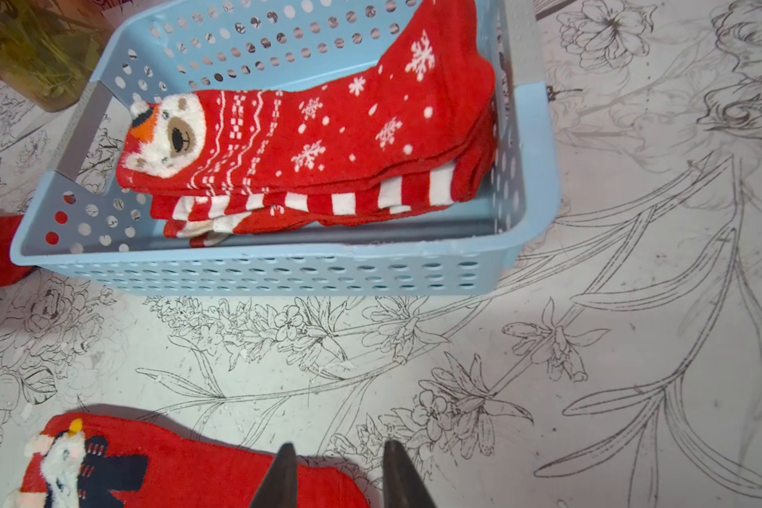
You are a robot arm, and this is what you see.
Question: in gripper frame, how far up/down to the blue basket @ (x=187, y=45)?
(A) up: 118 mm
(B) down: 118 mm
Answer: A

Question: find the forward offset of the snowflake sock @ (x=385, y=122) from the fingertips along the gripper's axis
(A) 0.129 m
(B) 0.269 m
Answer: A

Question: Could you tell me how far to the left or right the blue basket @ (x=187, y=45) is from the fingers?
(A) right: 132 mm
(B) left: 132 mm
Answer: B

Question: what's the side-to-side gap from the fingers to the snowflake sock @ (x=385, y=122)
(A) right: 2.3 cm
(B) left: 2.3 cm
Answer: A

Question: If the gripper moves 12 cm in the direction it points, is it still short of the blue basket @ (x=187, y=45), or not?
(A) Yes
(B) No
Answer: A

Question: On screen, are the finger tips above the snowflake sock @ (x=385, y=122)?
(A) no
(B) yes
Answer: A

